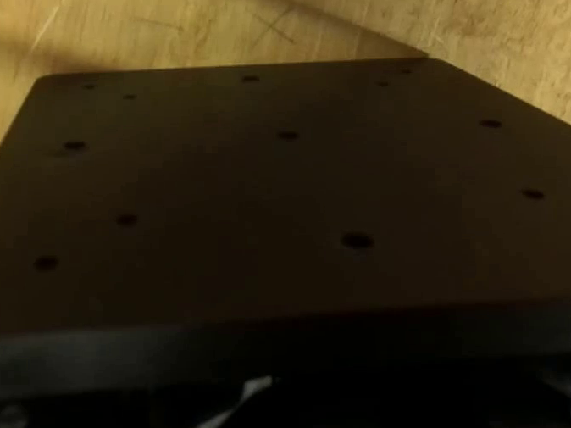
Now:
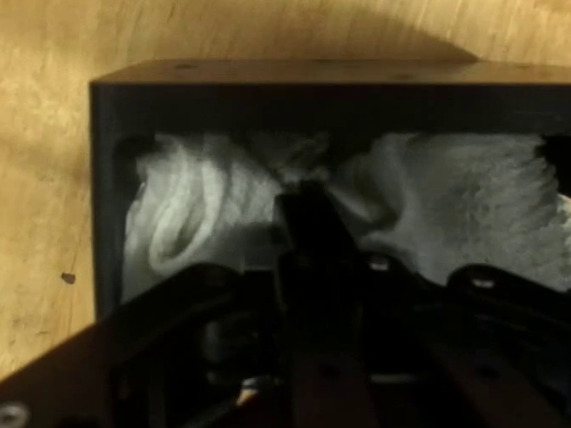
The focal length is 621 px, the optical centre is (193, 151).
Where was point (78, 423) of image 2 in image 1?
on the gripper
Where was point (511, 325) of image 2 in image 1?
on the gripper
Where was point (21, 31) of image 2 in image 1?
out of view
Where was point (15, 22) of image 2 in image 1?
out of view
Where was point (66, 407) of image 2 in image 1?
on the gripper
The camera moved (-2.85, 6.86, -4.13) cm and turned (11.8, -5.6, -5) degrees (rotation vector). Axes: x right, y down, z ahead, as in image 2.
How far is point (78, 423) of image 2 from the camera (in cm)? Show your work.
Match in image 1: it moves with the camera, so can't triangulate
Estimated depth ≈ 8.6 cm
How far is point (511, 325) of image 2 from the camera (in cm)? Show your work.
Match in image 1: it moves with the camera, so can't triangulate
Estimated depth ≈ 11.0 cm
